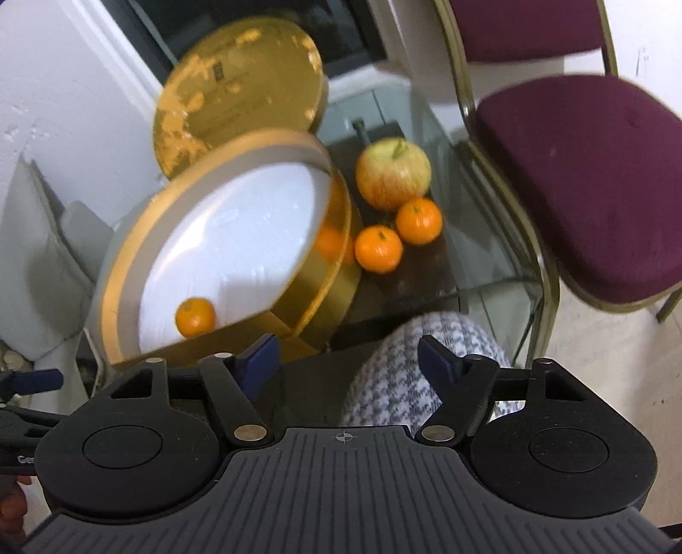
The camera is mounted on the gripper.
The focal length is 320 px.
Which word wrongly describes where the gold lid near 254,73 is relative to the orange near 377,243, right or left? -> right
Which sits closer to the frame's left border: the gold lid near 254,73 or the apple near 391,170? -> the gold lid
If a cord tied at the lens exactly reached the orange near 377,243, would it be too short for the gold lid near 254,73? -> yes
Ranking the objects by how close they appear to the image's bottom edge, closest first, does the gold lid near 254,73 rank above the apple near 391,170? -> no
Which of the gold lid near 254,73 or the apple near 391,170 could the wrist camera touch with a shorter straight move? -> the apple
